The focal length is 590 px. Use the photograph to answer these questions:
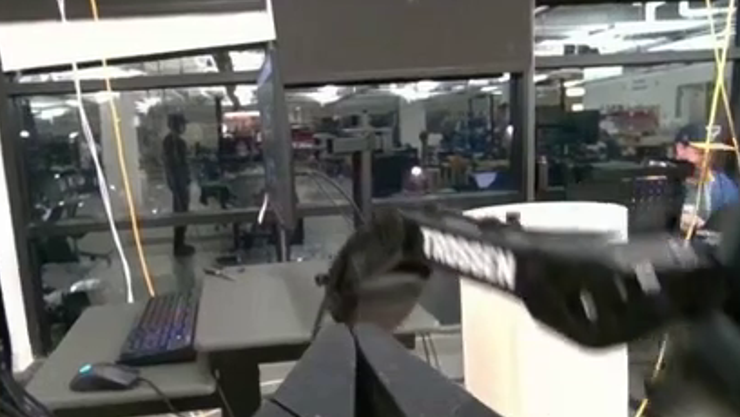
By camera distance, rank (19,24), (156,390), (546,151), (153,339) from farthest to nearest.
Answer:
(546,151) → (19,24) → (153,339) → (156,390)

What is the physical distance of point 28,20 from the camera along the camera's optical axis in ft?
10.84

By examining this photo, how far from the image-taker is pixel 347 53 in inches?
141.14

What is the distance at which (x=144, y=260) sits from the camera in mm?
3694

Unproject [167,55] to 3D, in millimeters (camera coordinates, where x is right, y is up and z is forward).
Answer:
(-1229, 929, 3490)

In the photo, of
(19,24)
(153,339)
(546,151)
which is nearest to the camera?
(153,339)

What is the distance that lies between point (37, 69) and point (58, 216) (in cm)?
91.8

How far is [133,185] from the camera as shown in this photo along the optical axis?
12.000 ft

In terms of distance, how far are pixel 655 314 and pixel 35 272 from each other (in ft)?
13.23

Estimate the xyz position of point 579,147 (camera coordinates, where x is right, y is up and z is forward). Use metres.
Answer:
(1.310, 0.378, 3.946)

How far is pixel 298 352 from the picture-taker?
1048mm

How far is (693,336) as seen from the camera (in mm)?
307

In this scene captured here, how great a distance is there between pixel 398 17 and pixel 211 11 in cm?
111.1

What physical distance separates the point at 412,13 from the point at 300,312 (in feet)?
9.19

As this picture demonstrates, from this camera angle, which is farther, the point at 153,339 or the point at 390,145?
the point at 390,145

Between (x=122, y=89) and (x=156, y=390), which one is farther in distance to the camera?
(x=122, y=89)

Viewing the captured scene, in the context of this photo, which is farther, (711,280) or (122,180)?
(122,180)

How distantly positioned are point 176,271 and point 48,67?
1477mm

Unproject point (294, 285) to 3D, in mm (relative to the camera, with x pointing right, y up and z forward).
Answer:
(-188, -190, 1430)

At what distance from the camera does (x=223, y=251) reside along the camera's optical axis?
3771 mm

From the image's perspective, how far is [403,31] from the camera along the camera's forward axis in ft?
11.89

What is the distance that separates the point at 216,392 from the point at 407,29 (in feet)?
9.76

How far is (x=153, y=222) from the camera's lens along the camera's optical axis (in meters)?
3.68
